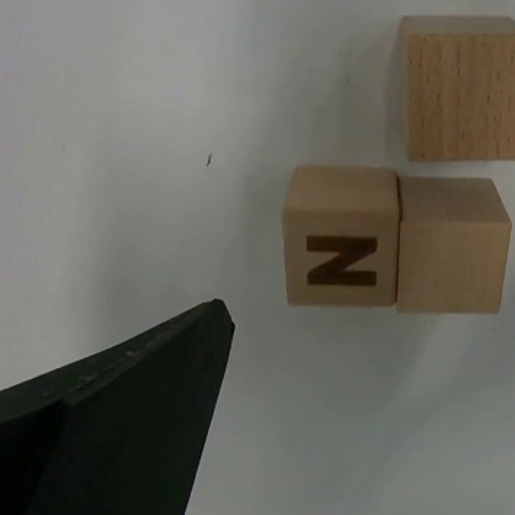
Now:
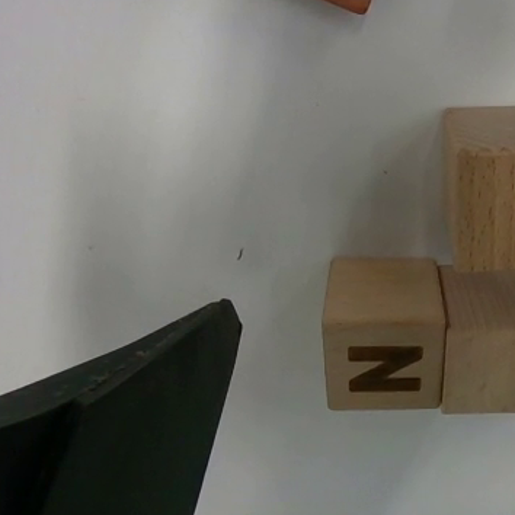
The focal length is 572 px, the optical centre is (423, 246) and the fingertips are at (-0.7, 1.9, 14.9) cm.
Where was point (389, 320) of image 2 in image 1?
[345, 210]
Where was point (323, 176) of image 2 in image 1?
[289, 81]
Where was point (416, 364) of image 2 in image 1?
[372, 256]
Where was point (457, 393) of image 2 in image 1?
[411, 290]
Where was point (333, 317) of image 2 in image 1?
[293, 205]
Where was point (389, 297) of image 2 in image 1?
[347, 194]
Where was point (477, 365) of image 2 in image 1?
[431, 260]
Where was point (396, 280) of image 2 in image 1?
[355, 182]
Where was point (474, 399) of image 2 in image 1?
[429, 296]
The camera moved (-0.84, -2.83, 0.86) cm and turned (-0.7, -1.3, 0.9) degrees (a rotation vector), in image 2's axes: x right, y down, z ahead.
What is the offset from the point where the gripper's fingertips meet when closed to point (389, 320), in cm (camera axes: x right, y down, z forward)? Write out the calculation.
In image 1: (345, 210)
Lens distortion: small
Without the rotation = (345, 210) rotated by (0.7, 1.3, -0.9) degrees = (358, 204)
Shift in y = 204 − 320 = -116 px
Pixels from centre = 204 − 246 = -42 px
Depth = (focal length × move down − pixels from centre × move ahead) / shift = (572 × (-2.83) − (-42) × 0.86) / (-116) = (-1618.76 − (-36.12)) / (-116) = -1582.64 / (-116) = 13.6 cm
Right of the camera = (x − centre x) × depth / focal length = (389 − 423) × 13.6 / 572 = -0.8 cm
Down from the camera = (y − centre y) × depth / focal length = (320 − 246) × 13.6 / 572 = 1.8 cm
From the fingertips = (right, down, depth) − fingertips = (-0.8, 1.8, 13.6) − (-0.7, 1.9, 14.9) = (-0.1, -0.1, -1.3) cm
If I closed now, would that point be between the fingertips? maybe
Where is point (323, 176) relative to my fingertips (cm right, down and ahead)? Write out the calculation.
In image 1: (289, 81)
Lens distortion: small
Without the rotation = (289, 81) rotated by (0.7, 1.3, -0.9) degrees = (300, 76)
Shift in y = 76 − 176 = -100 px
Pixels from centre = 76 − 246 = -170 px
Depth = (focal length × move down − pixels from centre × move ahead) / shift = (572 × (-2.83) − (-170) × 0.86) / (-100) = (-1618.76 − (-146.2)) / (-100) = -1472.56 / (-100) = 14.7 cm
Right of the camera = (x − centre x) × depth / focal length = (323 − 423) × 14.7 / 572 = -2.6 cm
Down from the camera = (y − centre y) × depth / focal length = (176 − 246) × 14.7 / 572 = -1.8 cm
From the fingertips = (right, down, depth) − fingertips = (-2.6, -1.8, 14.7) − (-0.7, 1.9, 14.9) = (-1.9, -3.7, -0.2) cm
If I closed now, would that point be between the fingertips? no
